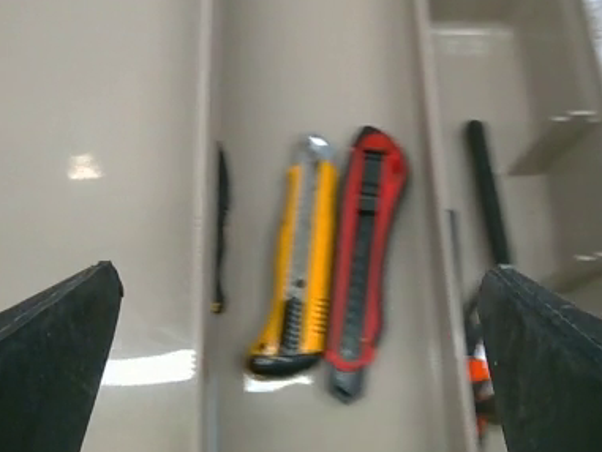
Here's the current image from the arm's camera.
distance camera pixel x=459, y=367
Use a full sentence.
As far as I can tell, pixel x=459, y=367 is 30.5 cm from the camera.
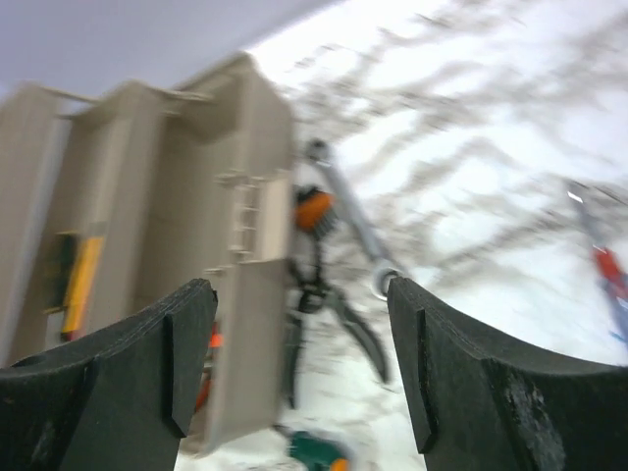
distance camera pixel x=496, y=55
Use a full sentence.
As far as I can tell, pixel x=496, y=55 is 39.1 cm from the camera.
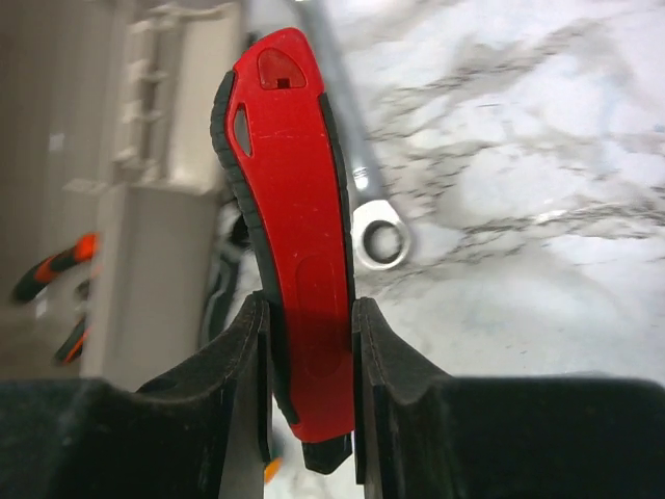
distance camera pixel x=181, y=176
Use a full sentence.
As far as I can tell, pixel x=181, y=176 is 20.6 cm from the camera.
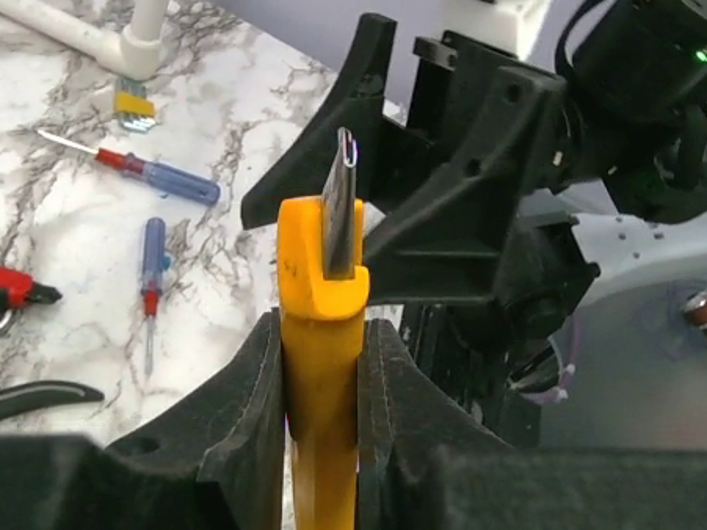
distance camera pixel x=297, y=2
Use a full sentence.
As far as I can tell, pixel x=297, y=2 is 69.9 cm from the camera.
